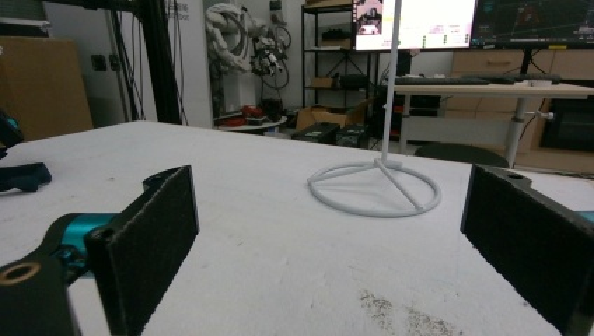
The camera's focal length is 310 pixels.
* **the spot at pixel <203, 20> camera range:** 2.228 m
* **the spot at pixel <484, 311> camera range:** 0.167 m
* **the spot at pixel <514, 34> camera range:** 1.463 m
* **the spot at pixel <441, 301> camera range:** 0.174 m
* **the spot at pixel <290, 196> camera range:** 0.308 m
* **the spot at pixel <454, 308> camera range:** 0.169 m
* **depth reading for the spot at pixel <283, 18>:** 3.081 m
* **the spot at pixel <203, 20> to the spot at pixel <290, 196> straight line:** 2.321 m
